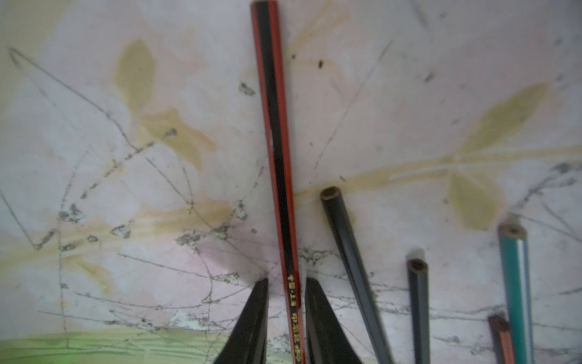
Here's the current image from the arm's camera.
I want to know how far the red-and-black pencil at [276, 158] is from the camera. (in cm) Reply in plain English. The red-and-black pencil at [276, 158] sits about 6.8cm away.
What's the camera depth reading for the teal pencil at [516, 284]? (in cm) Reply in plain English. The teal pencil at [516, 284] sits about 8.7cm away.
Distance of the point at [47, 269] from the lens? (in cm) Reply in plain English. Its depth is about 9.6cm.
Next: depth of the point at [48, 261] minus depth of the point at [492, 32]. (in cm) Reply in plain English. By about 3.9cm.
Do you think the point at [123, 179] or the point at [134, 320] is closer to the camera? Reply in plain English. The point at [123, 179] is the nearer one.
Order the point at [49, 215] and the point at [217, 342] by distance to the camera: which is closest? Reply in plain English. The nearer one is the point at [49, 215].
How far is the red-and-black pencil at [276, 158] from the point at [134, 320]? (in cm) Reply in plain English. About 11.8cm apart.
